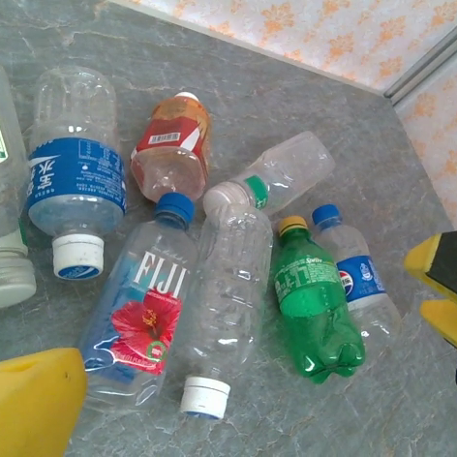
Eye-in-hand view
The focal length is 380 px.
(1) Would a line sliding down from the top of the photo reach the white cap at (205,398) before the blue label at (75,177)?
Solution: No
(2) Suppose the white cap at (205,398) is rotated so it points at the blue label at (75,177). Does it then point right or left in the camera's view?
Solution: Left
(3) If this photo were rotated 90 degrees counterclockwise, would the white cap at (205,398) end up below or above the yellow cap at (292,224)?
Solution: Below
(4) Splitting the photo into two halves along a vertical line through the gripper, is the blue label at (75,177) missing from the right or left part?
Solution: Right
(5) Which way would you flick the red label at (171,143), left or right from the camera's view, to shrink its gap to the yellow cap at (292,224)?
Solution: Right
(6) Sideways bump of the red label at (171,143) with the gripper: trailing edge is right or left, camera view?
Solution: Right
